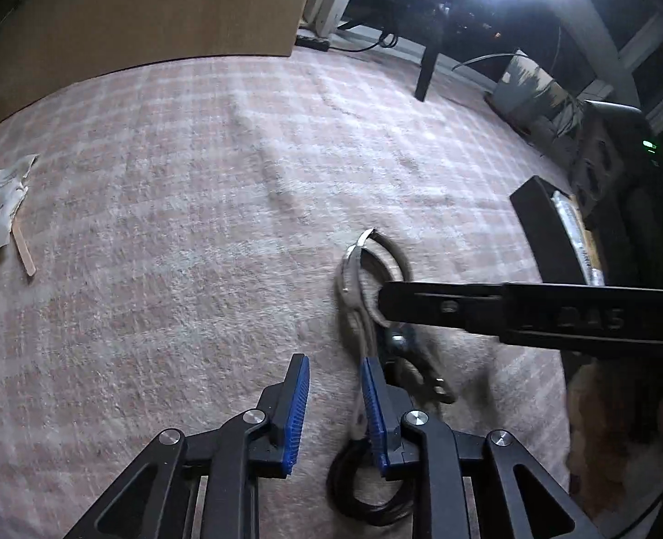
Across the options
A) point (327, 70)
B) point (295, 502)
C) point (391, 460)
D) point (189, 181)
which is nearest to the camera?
point (391, 460)

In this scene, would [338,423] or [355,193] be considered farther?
[355,193]

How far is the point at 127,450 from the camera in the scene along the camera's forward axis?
8.5 centimetres

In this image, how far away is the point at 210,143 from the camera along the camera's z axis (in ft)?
0.56

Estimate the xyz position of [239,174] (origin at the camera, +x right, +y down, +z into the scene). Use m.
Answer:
(-0.058, -0.061, 0.166)

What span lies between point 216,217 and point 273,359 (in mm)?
85

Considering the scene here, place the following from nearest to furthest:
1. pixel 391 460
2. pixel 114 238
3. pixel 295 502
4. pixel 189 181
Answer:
pixel 391 460 → pixel 295 502 → pixel 114 238 → pixel 189 181

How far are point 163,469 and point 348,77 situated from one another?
13.95 inches

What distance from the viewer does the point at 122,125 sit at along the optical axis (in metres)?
0.15

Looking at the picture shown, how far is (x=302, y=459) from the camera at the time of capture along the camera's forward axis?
111 mm

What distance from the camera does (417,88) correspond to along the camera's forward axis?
29.4cm

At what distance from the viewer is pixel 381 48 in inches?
14.35

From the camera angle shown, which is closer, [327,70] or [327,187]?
[327,187]

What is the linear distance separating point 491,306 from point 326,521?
129 mm

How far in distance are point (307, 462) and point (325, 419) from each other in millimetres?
24

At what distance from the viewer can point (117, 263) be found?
0.12 metres

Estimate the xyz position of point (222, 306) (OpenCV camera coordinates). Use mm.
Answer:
(-54, 18, 130)

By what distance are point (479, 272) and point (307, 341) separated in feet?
0.48

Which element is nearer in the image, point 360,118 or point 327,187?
point 327,187

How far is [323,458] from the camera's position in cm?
11.4

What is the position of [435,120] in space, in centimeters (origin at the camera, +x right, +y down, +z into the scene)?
(12.3, -18.0, 28.6)

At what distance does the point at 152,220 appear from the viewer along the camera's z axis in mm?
136

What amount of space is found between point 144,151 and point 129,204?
4.7 cm
